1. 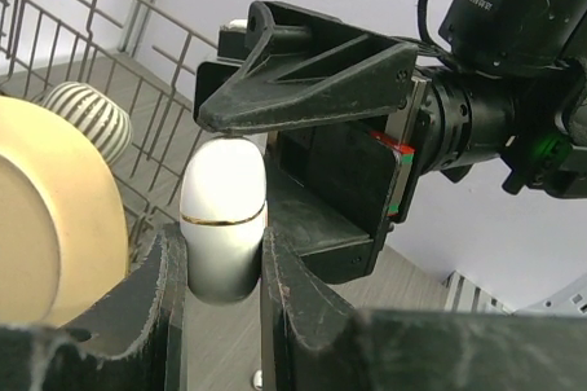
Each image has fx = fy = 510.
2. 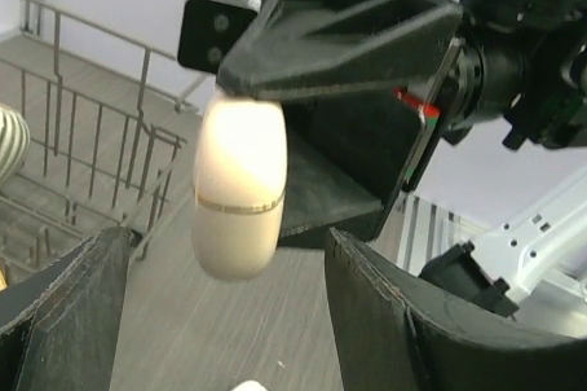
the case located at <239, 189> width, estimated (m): 0.023
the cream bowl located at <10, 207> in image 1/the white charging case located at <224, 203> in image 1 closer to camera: white charging case
